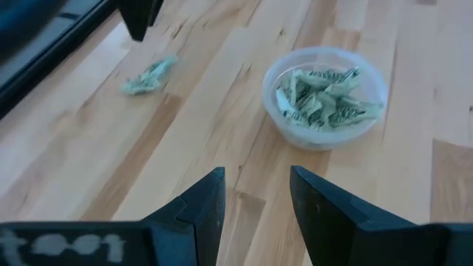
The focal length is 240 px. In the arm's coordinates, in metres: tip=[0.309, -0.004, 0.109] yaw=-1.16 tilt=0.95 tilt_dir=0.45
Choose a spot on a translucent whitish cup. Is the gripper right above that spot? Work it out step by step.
Translucent whitish cup: at (312, 58)
Going straight down, the gripper lands at: (259, 234)
Offset right in the image: about 0.062 m
Offset up in the image: about 0.154 m
Image right, in the arm's axes = (cos(yaw), sin(yaw)) = (cos(-1.16), sin(-1.16)) = (0.399, -0.917)
Image up, in the arm's axes = (-sin(yaw), cos(yaw)) = (0.917, 0.399)
Move = offset right * image right + offset up * image up = 0.062 * (0.399, -0.917) + 0.154 * (0.917, 0.399) = (0.166, 0.005) m
New position = tip + move = (0.309, -0.004) + (0.166, 0.005) = (0.475, 0.001) m
Distance to move = sqrt(0.166^2 + 0.005^2) = 0.166 m
Lined up (within 0.02 m)? 0.166 >= 0.02, so no
